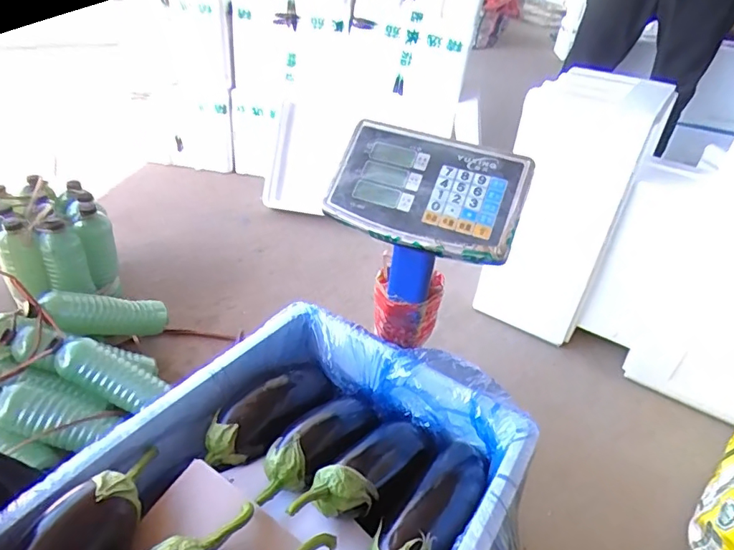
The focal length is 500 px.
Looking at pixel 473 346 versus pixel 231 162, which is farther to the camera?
pixel 231 162

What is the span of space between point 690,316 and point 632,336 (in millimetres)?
119

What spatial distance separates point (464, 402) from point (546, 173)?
66.9 centimetres

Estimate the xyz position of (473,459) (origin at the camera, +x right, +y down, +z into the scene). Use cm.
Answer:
(12.3, 21.4, 58.3)

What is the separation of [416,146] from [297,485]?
42.7cm

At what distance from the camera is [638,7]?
1414mm

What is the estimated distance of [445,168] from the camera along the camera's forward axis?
63.2 centimetres

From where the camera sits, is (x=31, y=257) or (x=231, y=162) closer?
(x=31, y=257)

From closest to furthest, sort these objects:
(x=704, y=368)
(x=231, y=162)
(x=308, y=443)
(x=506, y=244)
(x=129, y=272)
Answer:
(x=308, y=443) < (x=506, y=244) < (x=704, y=368) < (x=129, y=272) < (x=231, y=162)

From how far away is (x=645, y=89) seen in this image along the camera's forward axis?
1028mm

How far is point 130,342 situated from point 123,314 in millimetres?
63

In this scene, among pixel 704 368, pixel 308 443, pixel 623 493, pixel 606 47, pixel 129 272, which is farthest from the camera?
pixel 606 47

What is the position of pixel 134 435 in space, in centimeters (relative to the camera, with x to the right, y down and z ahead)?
(-23.3, 16.0, 50.4)

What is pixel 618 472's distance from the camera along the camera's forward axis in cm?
91.4

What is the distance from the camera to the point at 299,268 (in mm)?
1337

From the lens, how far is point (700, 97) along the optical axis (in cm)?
181.2

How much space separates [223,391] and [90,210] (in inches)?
22.14

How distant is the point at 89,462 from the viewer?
47.4 centimetres

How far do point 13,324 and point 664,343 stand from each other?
1226 millimetres

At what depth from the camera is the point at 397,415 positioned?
63.3cm

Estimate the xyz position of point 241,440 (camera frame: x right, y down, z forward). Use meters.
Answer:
(-0.138, 0.181, 0.551)

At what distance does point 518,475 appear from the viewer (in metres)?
0.506

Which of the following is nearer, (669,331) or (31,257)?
(31,257)
